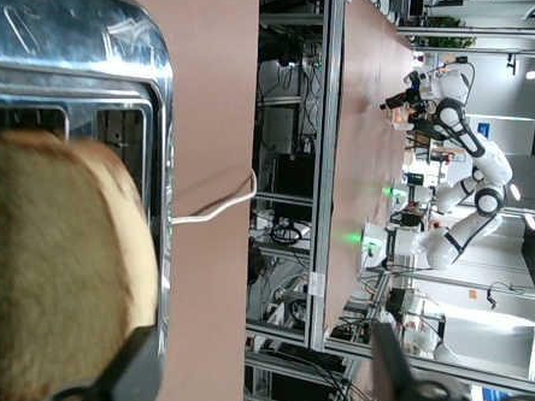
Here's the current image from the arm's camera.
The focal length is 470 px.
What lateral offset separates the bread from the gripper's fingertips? Should be 72 millimeters left.
